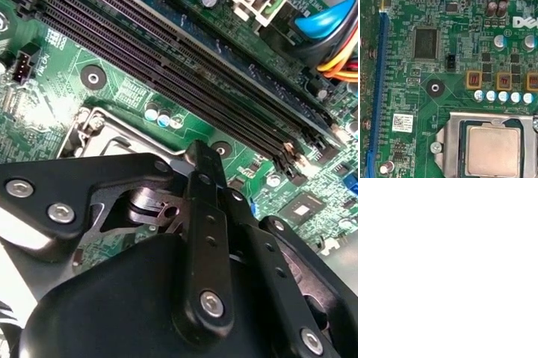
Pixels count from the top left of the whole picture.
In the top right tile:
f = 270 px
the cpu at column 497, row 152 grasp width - 1.3 inches
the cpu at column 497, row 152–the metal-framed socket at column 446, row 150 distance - 1.2 inches
